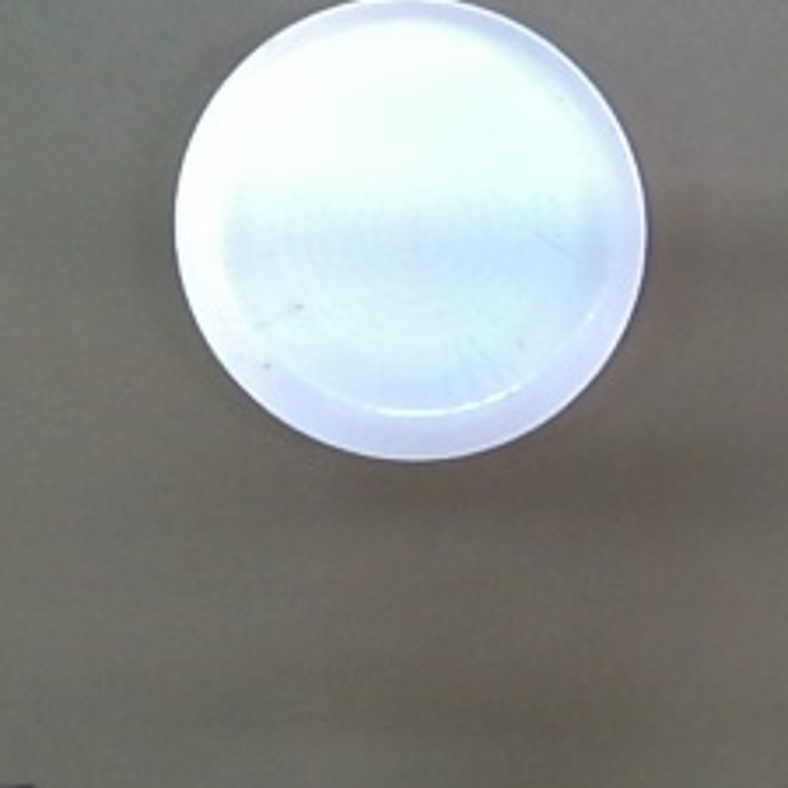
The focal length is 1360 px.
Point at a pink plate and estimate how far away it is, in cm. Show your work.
Position in the image: (408, 229)
Edges: (198, 122), (621, 334)
Span in the image = √((621 - 198)² + (334 - 122)²) = 473 px
Actual span ≈ 18.5 cm
Distance = focal length · actual span / span in the image = 1360 · 18.5 / 473 = 53.2 cm
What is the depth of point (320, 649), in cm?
59.6
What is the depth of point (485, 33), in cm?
52.0
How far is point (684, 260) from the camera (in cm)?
55.4
